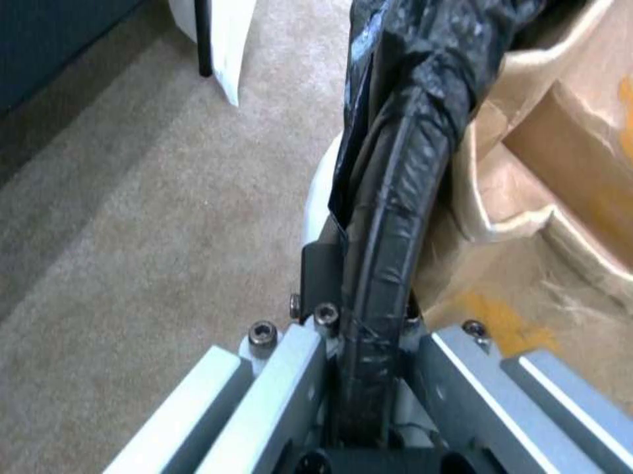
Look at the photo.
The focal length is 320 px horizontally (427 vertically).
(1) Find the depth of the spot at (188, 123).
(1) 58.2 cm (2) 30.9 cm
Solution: (1)
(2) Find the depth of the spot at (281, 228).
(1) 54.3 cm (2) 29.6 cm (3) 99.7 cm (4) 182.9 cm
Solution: (1)
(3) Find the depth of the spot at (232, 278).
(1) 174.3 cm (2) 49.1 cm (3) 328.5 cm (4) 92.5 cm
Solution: (2)
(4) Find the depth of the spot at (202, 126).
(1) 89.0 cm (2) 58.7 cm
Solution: (2)
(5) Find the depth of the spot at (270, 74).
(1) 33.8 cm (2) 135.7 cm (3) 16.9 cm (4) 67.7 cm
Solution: (4)
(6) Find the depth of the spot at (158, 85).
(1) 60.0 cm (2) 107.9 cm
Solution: (1)
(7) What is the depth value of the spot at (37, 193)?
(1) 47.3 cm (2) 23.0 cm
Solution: (1)
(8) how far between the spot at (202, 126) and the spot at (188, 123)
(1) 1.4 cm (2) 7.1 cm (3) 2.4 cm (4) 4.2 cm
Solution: (3)
